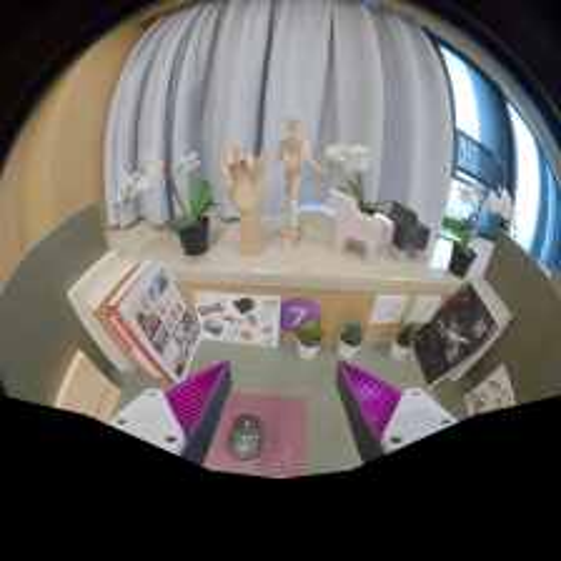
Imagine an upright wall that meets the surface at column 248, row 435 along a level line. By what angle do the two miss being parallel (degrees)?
about 82 degrees

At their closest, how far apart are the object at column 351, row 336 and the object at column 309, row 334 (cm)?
about 4.8 centimetres

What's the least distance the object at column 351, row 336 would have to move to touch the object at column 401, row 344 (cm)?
about 9.0 centimetres

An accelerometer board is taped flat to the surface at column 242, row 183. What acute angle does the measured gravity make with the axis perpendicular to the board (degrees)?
about 78 degrees

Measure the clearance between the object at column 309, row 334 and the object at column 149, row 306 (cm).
about 26.1 centimetres

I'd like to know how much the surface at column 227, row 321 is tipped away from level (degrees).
about 80 degrees

